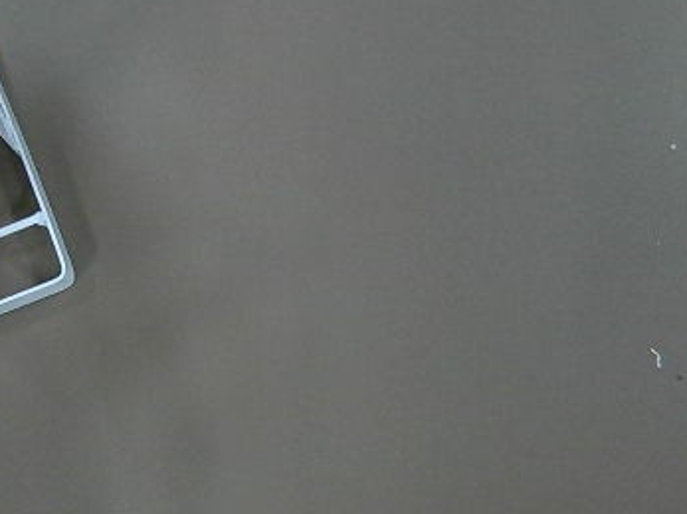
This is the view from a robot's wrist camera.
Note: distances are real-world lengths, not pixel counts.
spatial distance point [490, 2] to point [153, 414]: 22 cm
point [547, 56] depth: 39 cm
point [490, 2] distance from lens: 39 cm
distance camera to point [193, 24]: 39 cm
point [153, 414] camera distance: 35 cm
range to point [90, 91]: 38 cm
